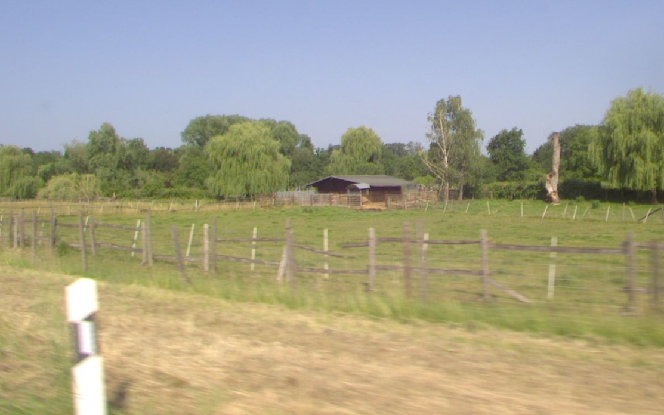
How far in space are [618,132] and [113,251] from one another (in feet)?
183

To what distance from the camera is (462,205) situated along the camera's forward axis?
69.0 metres

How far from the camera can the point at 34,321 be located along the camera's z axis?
7670mm

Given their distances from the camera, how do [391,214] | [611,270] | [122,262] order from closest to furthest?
[611,270] → [122,262] → [391,214]

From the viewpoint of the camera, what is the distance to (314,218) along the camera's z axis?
56.9m

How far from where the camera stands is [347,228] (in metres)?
44.2

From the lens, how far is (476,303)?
11.7m

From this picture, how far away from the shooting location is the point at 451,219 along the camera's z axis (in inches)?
2023

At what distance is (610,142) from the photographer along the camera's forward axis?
6298 centimetres

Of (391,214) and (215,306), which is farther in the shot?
(391,214)

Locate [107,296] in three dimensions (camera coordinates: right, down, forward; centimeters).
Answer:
(-366, 140, 1032)

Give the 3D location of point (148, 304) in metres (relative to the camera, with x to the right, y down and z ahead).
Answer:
(-2.92, 1.51, 9.99)

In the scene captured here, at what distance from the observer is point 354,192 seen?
259 feet

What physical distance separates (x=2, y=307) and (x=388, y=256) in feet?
52.4

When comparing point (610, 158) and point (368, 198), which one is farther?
point (368, 198)

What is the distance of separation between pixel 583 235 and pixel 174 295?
2973 cm

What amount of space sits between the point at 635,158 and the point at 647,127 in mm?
4060

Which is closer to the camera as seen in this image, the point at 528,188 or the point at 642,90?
the point at 642,90

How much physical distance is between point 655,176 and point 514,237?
3348 cm

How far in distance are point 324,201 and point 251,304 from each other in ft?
211

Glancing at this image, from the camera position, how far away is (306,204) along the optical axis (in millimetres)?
80009

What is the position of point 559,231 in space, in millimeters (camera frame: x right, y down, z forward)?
(15258, 1551, 37733)

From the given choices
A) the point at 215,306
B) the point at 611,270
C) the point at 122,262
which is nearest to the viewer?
the point at 215,306
